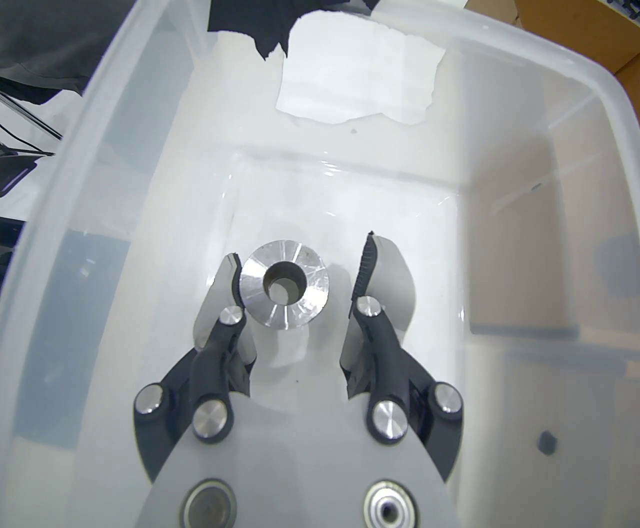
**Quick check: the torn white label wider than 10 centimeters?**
No

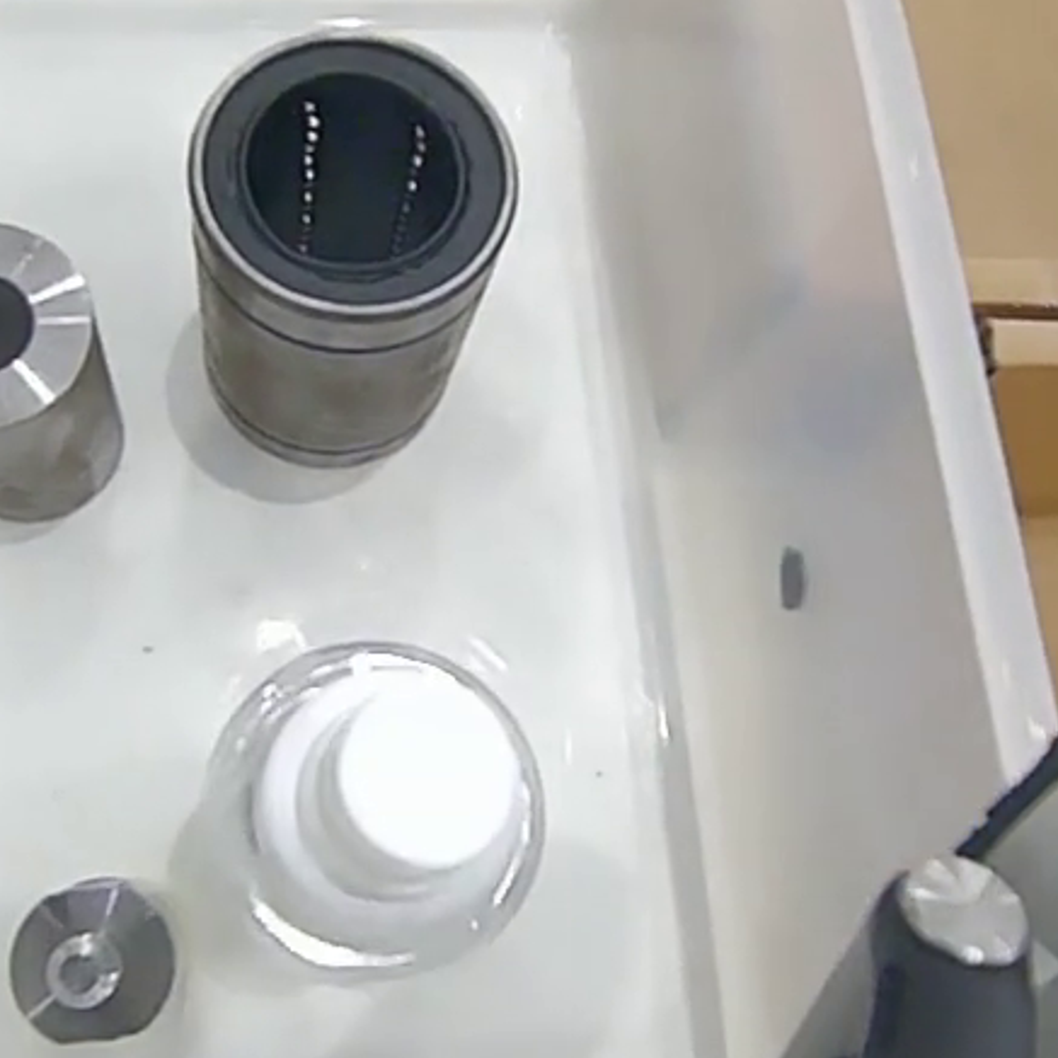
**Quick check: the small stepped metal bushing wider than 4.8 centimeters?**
No

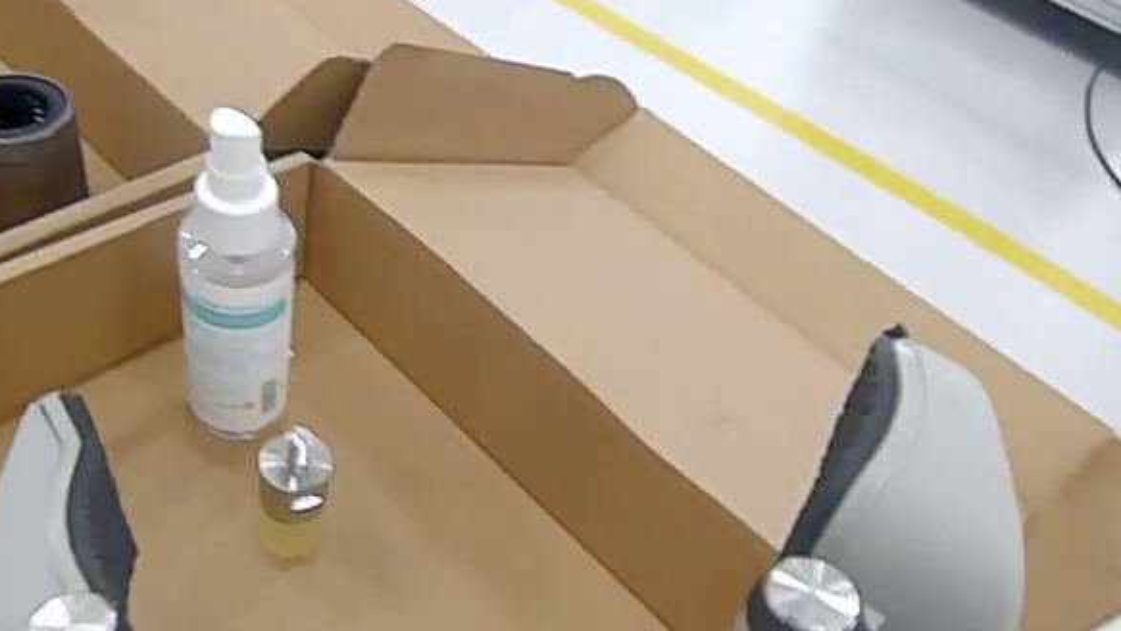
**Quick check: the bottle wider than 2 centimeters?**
Yes

